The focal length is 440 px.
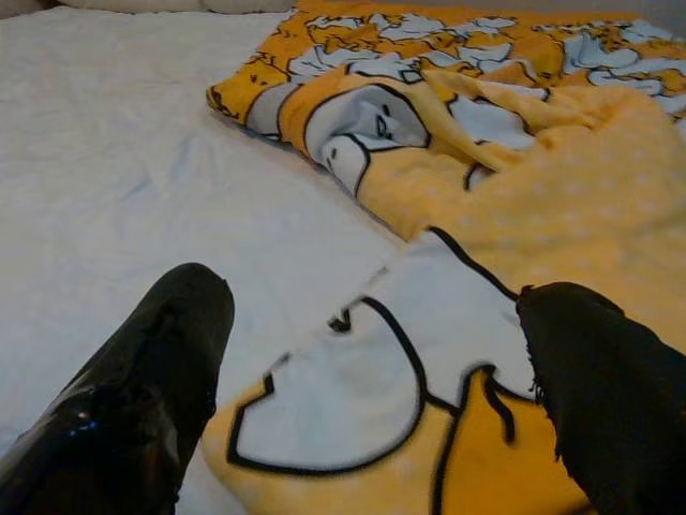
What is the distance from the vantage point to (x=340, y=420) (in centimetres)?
22.5

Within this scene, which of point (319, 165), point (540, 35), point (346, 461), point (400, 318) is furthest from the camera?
point (540, 35)

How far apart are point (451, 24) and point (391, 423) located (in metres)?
0.98

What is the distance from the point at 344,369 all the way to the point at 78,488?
198 millimetres

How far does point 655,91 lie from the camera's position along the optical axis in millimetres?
625

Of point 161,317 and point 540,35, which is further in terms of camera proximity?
point 540,35

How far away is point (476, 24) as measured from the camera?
37.39 inches

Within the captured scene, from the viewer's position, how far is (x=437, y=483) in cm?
19.9

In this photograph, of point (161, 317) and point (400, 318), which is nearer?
point (161, 317)

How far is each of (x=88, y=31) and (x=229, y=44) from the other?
13.93 inches

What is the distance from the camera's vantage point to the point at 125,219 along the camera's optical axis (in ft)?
1.32

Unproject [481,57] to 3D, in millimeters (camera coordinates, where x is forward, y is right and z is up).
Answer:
(759, 245, 347)

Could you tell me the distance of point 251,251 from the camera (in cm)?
35.9

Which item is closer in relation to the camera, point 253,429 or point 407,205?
point 253,429

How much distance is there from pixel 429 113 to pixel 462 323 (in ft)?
0.76

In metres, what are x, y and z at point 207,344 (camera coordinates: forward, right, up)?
(0.084, -0.026, -0.017)

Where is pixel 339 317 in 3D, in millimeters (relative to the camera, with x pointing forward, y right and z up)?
(270, -2, -38)

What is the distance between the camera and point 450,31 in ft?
2.88

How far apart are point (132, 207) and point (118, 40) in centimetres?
67.0

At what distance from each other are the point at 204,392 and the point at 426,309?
0.20 meters

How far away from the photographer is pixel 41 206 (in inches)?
16.61

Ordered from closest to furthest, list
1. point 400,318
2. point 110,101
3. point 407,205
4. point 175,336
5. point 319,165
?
1. point 175,336
2. point 400,318
3. point 407,205
4. point 319,165
5. point 110,101

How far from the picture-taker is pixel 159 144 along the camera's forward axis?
519 mm
